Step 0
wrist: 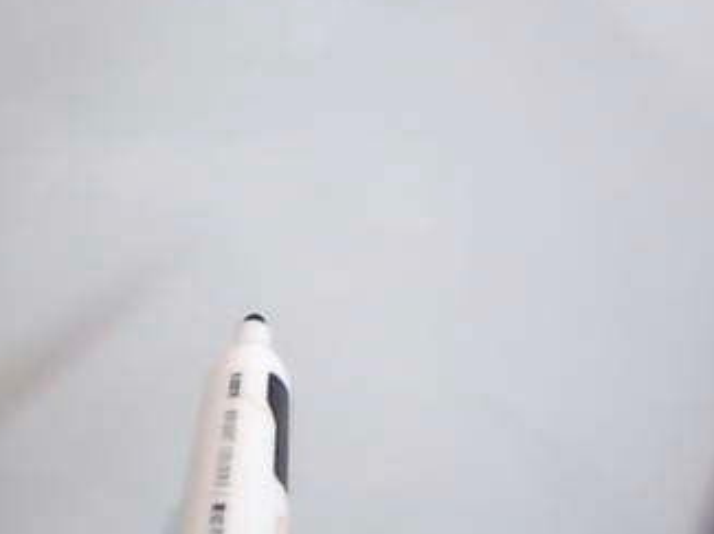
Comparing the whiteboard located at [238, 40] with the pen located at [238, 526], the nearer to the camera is the pen.
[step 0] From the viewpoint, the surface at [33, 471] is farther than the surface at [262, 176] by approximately 2.0 inches.
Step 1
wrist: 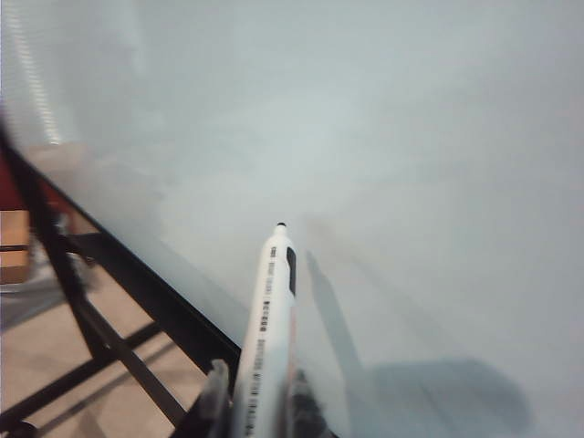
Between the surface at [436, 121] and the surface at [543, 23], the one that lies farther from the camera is the surface at [436, 121].
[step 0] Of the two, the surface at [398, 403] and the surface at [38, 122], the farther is the surface at [398, 403].
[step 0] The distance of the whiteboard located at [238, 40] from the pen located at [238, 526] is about 6.0 inches.
